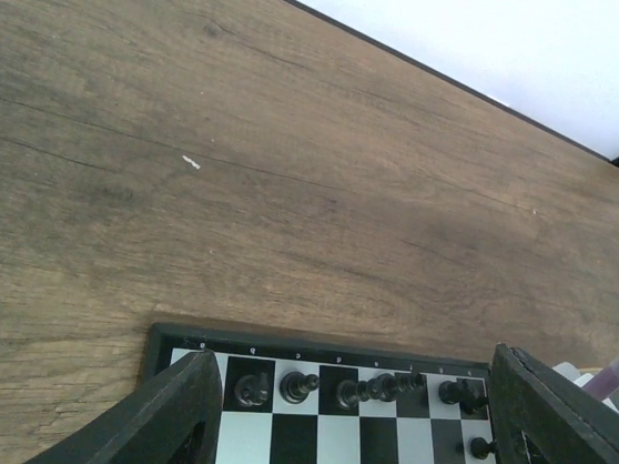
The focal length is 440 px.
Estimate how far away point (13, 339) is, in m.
0.23
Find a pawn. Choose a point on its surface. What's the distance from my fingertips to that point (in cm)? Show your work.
Where the fingertips would meet: at (356, 375), depth ~ 9.5 cm
Pawn: at (296, 385), depth ~ 27.2 cm
Forward = object depth - fingertip depth = 27.2 - 9.5 = 17.7 cm
Right of the fingertips ~ -3.6 cm
Down from the fingertips ~ 7.1 cm
Total distance = sqrt(forward**2 + right**2 + down**2) = sqrt(17.7**2 + (-3.6)**2 + 7.1**2) = 19.4 cm
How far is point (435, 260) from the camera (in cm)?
42.5
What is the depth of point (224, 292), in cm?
29.9
